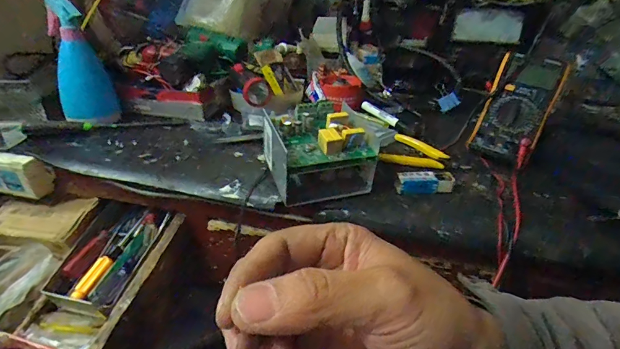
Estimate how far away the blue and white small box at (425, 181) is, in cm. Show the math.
Opposite edges: (394, 183), (454, 181)
Physical size ~ 7.3 cm
Apparent size = sqrt((454 - 394)**2 + (183 - 181)**2) = 60 px
Focal length ~ 380 px
Distance = focal length * physical size / apparent size = 380 * 7.3 / 60 = 46.2 cm
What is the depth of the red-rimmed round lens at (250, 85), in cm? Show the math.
Opposite edges: (247, 81), (265, 105)
Physical size ~ 5.0 cm
Apparent size = sqrt((265 - 247)**2 + (105 - 81)**2) = 30 px
Distance = focal length * physical size / apparent size = 380 * 5.0 / 30 = 63.3 cm
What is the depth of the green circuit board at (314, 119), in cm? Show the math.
Opposite edges: (287, 154), (379, 142)
Physical size ~ 11.1 cm
Apparent size = sqrt((379 - 287)**2 + (154 - 142)**2) = 93 px
Distance = focal length * physical size / apparent size = 380 * 11.1 / 93 = 45.4 cm
